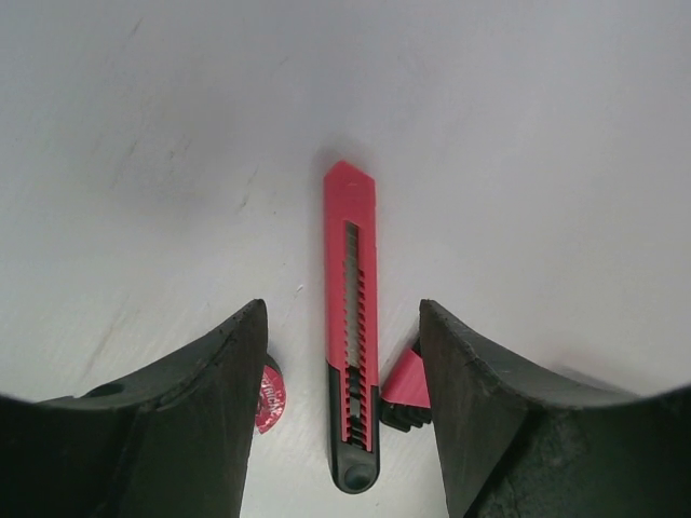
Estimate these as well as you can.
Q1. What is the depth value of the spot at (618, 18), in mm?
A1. Its depth is about 207 millimeters.

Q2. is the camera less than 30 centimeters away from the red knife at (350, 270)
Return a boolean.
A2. true

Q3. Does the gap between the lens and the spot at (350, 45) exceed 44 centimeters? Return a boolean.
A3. false

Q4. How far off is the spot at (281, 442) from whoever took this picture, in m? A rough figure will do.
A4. The spot at (281, 442) sits about 0.21 meters away.

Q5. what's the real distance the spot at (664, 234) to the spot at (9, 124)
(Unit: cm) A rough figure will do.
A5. Around 32 centimeters, point to point.

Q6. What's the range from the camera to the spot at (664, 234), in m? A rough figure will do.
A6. I'd estimate 0.24 meters.

